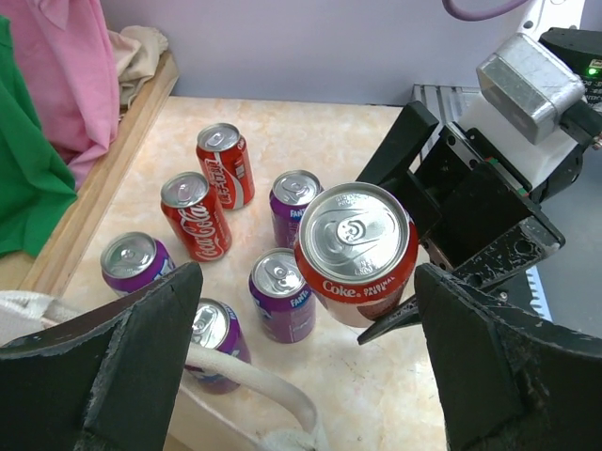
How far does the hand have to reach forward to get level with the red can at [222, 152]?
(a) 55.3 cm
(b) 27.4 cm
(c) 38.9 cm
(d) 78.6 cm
(b)
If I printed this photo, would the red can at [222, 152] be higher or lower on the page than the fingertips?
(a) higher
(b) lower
(a)
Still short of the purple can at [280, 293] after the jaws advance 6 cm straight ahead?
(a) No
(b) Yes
(b)
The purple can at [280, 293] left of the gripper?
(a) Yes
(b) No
(a)
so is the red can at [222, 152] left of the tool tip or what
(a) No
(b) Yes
(b)
